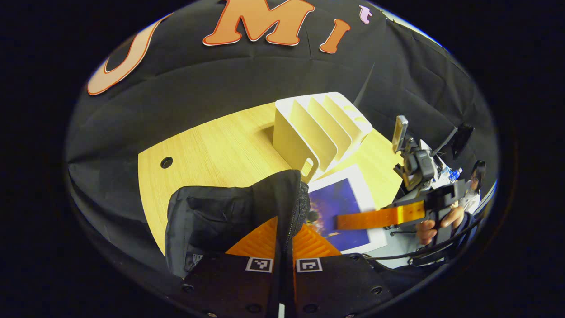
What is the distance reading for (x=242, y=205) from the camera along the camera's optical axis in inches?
13.00

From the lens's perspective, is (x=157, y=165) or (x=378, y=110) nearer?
(x=157, y=165)

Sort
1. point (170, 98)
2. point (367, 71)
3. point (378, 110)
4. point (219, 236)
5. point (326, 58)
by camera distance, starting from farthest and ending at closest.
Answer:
point (378, 110) > point (367, 71) > point (326, 58) > point (170, 98) > point (219, 236)

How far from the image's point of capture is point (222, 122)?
0.606 meters

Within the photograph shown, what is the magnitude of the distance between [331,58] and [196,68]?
668 millimetres

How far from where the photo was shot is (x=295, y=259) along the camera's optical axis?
2.74 inches

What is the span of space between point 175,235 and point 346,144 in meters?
0.608

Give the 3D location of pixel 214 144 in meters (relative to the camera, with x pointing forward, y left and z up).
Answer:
(0.519, 0.267, 0.064)

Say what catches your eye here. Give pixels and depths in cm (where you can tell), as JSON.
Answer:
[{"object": "table", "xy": [218, 146], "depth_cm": 51.8}, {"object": "black schoolbag", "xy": [209, 218], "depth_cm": 29.9}, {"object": "white bookshelf", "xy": [317, 132], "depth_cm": 44.6}, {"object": "book", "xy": [340, 200]}]

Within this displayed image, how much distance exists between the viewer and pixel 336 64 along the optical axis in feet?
2.124

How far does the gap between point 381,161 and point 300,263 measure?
0.741 m

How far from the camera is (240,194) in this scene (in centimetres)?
34.8

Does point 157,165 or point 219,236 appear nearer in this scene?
point 219,236

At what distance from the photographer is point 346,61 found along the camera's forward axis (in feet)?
2.129

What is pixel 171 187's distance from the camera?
38.1 cm

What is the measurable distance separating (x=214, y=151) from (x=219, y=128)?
0.143m

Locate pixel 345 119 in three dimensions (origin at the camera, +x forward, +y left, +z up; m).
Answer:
(0.516, -0.249, 0.178)

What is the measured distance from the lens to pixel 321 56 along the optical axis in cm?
53.9
